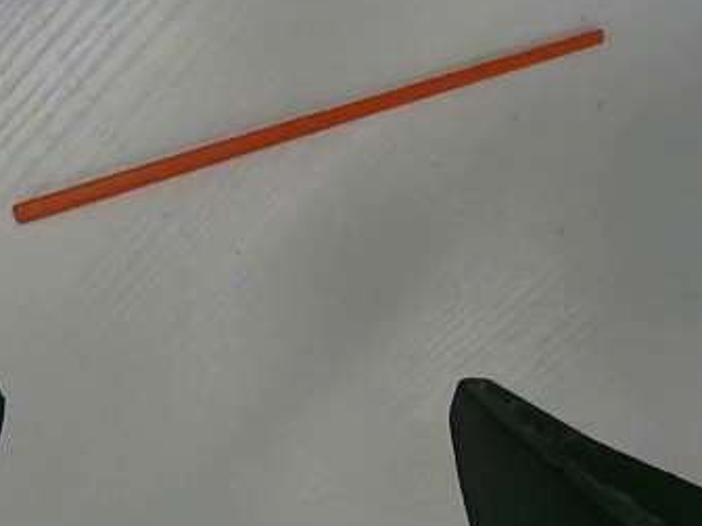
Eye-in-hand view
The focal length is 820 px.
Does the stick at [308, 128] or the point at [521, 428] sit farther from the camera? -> stick at [308, 128]
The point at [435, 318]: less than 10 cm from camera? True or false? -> False.
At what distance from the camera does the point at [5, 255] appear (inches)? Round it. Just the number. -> 10
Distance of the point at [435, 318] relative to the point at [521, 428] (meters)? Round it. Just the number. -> 0.15
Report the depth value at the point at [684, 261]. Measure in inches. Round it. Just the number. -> 10
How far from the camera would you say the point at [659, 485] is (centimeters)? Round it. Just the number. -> 10
